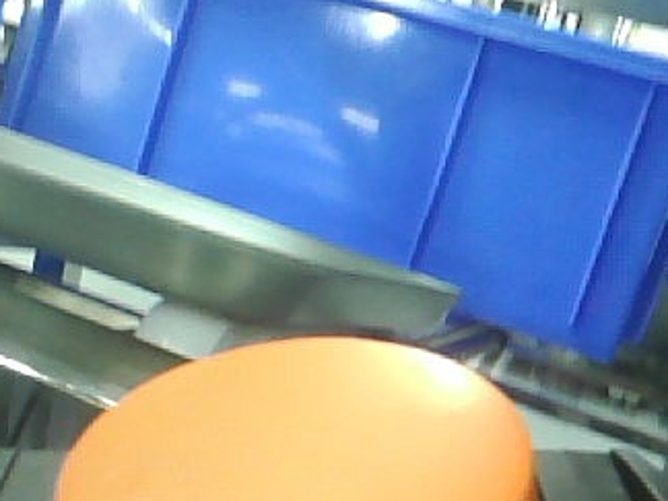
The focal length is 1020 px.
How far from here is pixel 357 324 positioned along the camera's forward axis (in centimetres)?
32.1

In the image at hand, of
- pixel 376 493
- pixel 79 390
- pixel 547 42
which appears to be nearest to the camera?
pixel 376 493

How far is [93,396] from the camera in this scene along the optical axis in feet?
0.778

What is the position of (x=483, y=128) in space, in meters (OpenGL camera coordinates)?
(0.088, 0.072, -0.603)

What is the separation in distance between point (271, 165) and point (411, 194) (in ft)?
0.300

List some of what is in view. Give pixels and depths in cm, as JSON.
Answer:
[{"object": "large blue bin", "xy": [359, 141], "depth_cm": 62.3}, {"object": "grey tray", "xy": [114, 211], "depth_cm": 28.4}]

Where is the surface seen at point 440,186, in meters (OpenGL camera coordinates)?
(0.063, 0.038, -0.610)

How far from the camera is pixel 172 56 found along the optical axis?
651mm

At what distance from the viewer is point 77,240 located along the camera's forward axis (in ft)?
0.962

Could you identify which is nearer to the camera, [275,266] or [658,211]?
[275,266]

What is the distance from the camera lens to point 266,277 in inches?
10.94

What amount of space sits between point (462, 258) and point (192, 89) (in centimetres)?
20.3

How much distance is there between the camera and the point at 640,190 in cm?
58.7

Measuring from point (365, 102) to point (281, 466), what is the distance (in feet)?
1.793

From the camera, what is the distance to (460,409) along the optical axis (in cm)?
9.6

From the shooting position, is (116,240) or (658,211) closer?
(116,240)

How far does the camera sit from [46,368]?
235 millimetres

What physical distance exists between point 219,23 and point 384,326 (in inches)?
14.10
